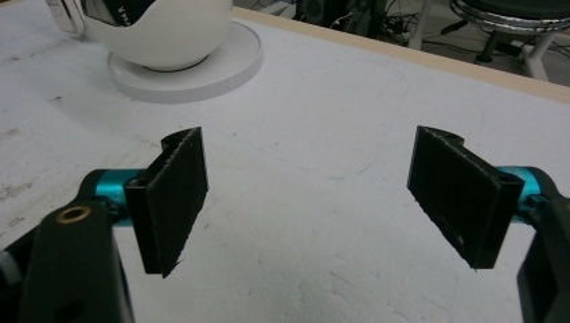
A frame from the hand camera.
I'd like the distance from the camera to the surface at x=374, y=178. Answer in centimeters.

about 21.5 centimeters

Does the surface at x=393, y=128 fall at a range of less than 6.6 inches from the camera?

no

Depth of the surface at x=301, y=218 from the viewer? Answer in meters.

about 0.192 meters

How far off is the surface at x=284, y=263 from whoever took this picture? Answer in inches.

about 6.8 inches

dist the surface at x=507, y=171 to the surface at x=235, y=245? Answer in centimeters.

about 14.3 centimeters

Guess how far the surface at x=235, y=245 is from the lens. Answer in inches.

about 7.1 inches

